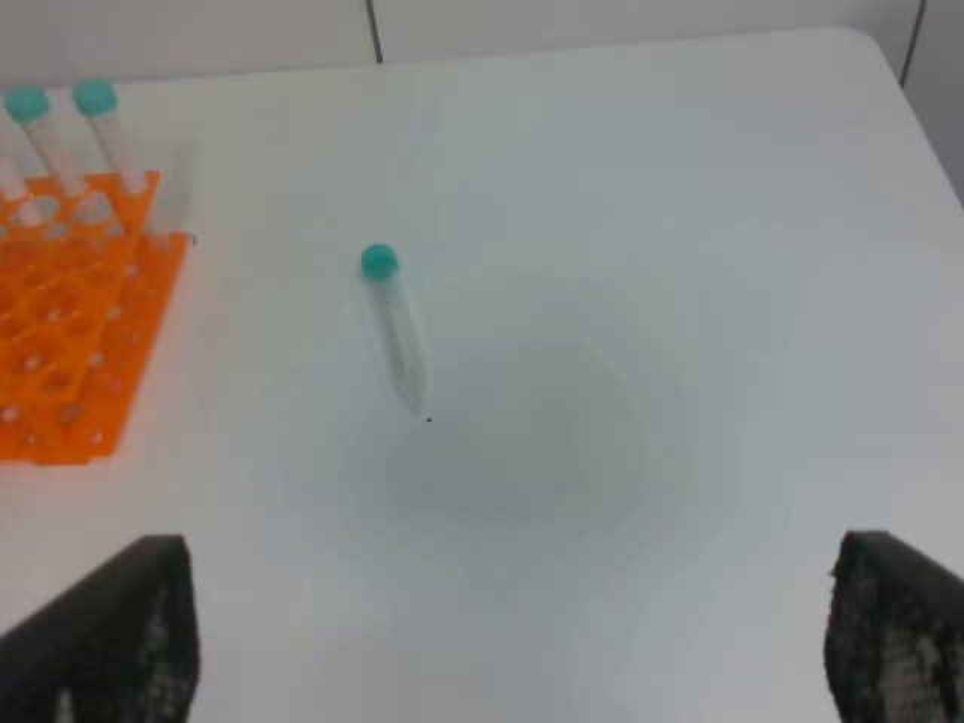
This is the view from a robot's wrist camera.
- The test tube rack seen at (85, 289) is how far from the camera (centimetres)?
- From where the picture was taken, the test tube rack seen at (85, 289) is about 46.0 centimetres away.
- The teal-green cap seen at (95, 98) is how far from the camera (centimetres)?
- From where the picture was taken, the teal-green cap seen at (95, 98) is about 47.5 centimetres away.
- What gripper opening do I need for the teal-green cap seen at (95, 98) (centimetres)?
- Edge to edge, the teal-green cap seen at (95, 98) spans 2.0 centimetres.
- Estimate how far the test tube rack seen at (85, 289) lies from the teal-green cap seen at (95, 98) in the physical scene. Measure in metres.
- The Euclidean distance from the teal-green cap seen at (95, 98) to the test tube rack seen at (85, 289) measures 0.101 metres.
